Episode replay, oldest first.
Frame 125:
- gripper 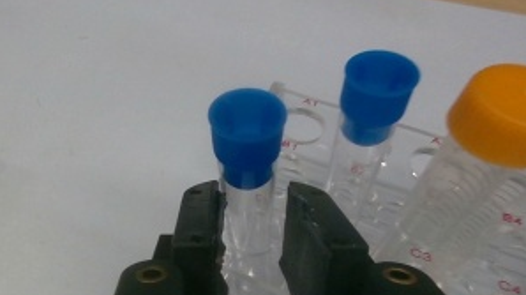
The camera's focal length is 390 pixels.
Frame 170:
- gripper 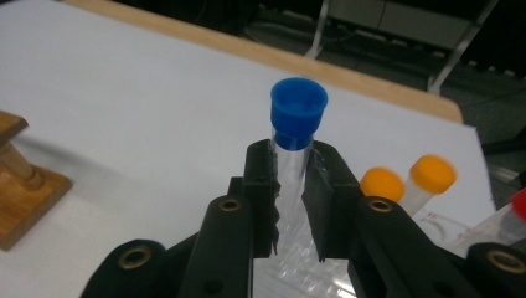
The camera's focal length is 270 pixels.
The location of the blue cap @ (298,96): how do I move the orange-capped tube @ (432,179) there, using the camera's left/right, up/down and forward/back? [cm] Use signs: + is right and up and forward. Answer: -8.2, 3.1, -7.1
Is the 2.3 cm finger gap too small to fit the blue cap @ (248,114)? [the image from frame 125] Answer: no
